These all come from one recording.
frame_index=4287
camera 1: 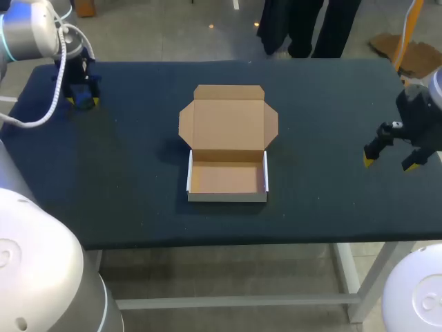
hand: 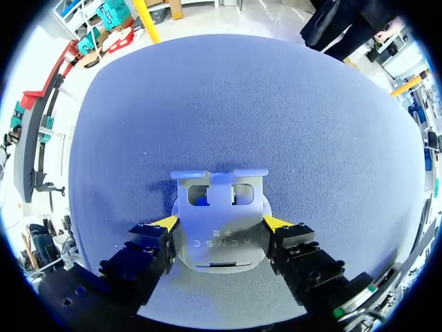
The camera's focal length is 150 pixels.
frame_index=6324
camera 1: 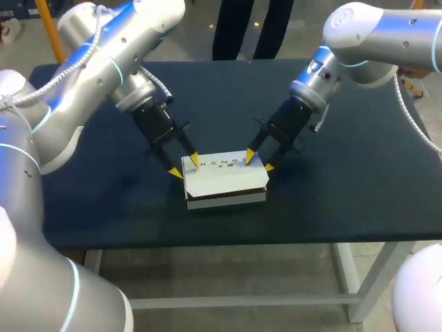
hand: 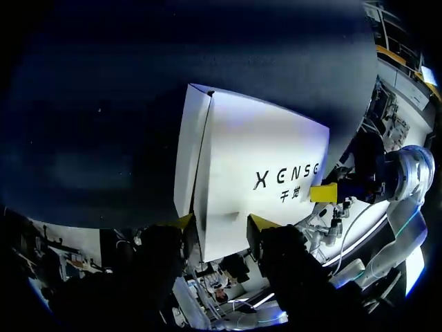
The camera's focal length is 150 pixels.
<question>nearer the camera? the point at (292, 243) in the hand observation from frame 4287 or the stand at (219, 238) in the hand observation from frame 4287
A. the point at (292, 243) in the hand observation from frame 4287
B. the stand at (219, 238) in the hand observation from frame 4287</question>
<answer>A</answer>
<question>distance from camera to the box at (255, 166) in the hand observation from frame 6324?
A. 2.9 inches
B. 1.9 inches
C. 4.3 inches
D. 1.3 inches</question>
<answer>C</answer>
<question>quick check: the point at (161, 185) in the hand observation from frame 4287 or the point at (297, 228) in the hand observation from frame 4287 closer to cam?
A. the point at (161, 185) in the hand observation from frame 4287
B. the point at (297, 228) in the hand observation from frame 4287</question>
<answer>B</answer>
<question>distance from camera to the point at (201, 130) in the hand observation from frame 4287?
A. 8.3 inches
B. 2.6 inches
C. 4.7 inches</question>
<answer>C</answer>
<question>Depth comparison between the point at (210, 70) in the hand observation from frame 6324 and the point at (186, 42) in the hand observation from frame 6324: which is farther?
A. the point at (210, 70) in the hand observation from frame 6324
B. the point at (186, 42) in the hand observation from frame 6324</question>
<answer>A</answer>
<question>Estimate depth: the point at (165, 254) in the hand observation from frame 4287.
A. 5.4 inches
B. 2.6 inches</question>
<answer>B</answer>
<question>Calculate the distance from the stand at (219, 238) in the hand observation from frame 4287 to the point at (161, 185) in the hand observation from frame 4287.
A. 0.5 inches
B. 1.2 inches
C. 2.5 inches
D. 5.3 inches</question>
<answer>C</answer>
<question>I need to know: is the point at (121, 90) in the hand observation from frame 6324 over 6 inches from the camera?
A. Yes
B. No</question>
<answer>B</answer>
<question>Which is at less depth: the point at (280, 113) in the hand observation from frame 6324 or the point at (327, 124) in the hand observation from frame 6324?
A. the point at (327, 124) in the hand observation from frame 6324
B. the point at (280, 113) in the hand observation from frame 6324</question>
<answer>B</answer>
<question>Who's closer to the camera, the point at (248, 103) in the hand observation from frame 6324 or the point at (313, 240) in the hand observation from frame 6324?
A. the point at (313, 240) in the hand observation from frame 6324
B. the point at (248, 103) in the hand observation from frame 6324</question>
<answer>B</answer>
